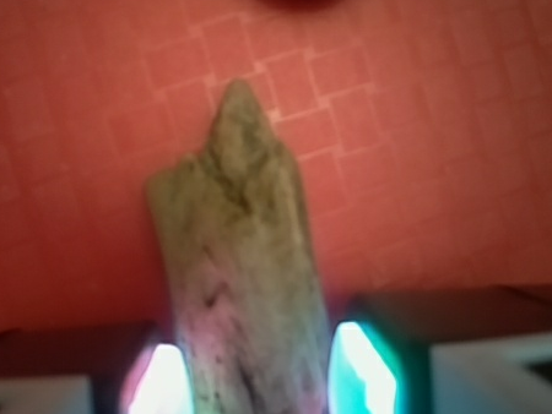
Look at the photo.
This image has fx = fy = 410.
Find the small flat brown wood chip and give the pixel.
(242,326)

